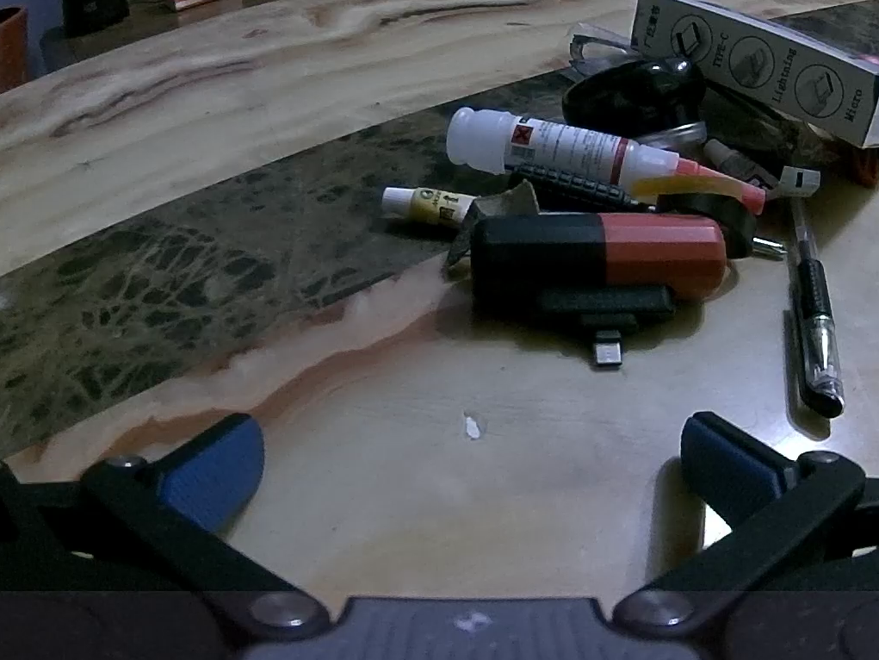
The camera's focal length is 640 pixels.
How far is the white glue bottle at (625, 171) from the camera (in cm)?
24.8
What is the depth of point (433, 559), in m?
0.133
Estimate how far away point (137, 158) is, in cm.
28.1
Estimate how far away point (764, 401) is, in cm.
16.9
